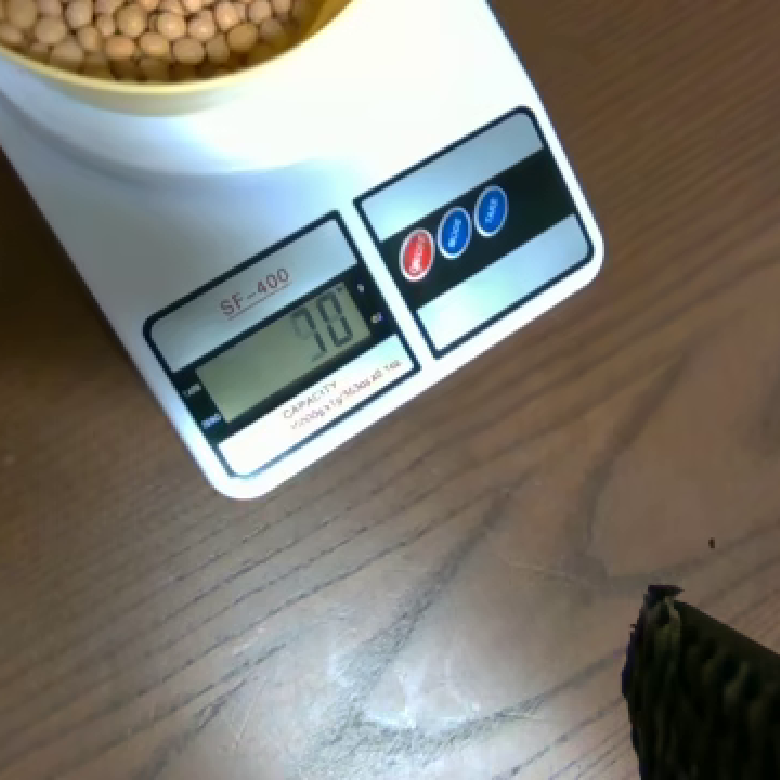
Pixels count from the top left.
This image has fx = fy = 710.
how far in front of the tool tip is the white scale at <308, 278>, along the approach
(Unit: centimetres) About 13 centimetres along the axis.
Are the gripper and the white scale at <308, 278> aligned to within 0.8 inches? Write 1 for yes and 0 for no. 1
